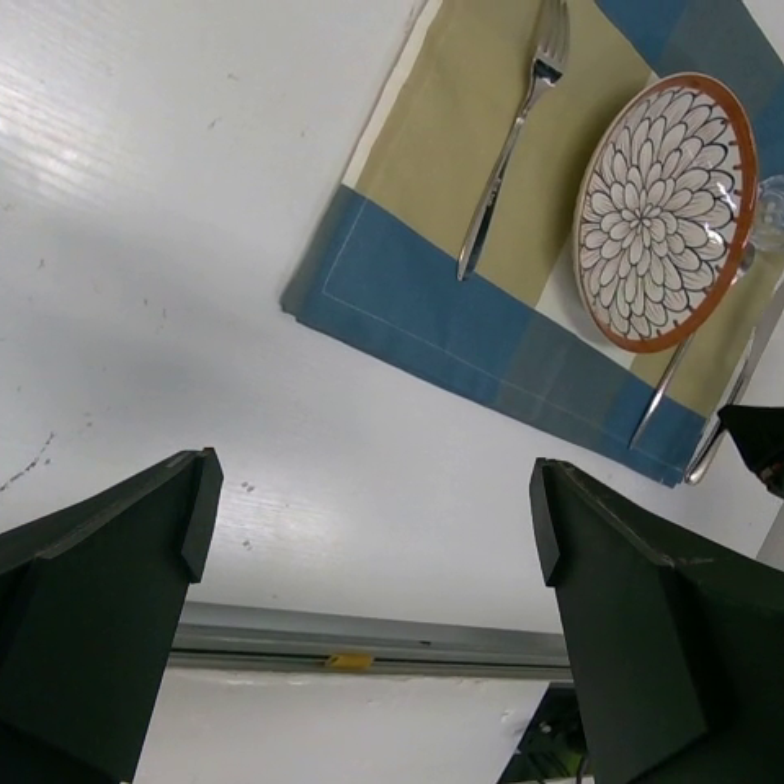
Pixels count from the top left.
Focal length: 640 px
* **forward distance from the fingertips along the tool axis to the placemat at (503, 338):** 25 cm
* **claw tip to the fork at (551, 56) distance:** 37 cm
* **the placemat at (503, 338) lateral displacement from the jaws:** right by 8 cm
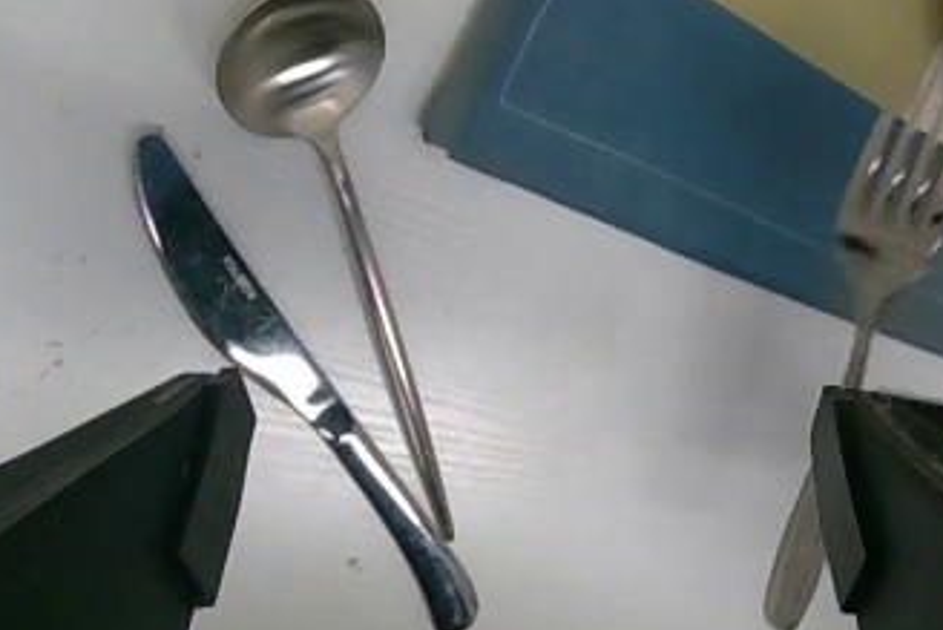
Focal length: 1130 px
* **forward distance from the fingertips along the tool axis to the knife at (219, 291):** 13 cm
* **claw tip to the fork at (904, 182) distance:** 33 cm
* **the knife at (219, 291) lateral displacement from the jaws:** left by 10 cm
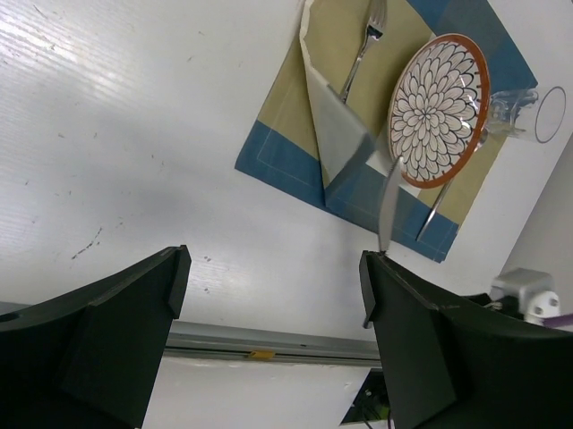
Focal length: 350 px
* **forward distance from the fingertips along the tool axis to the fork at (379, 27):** 36 cm
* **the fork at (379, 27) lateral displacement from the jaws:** right by 11 cm
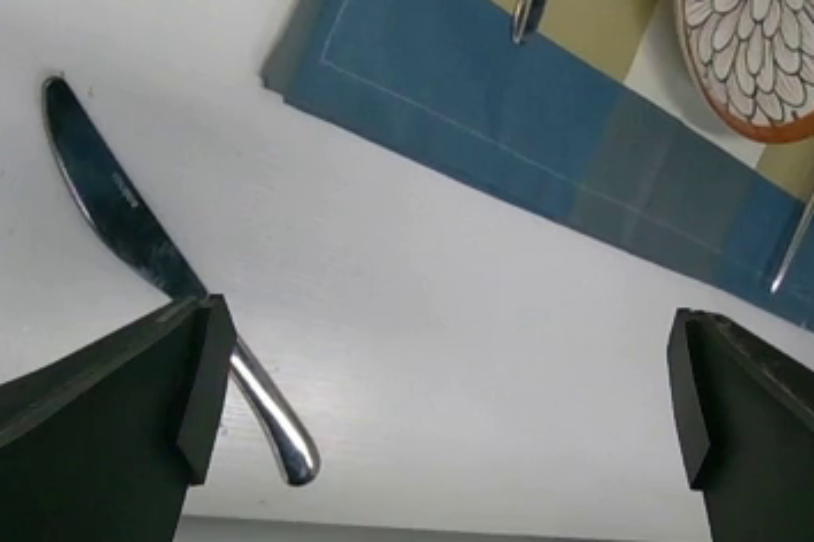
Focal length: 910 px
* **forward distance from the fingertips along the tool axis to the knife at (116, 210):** 14 cm
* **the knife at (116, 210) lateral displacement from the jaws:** left by 14 cm
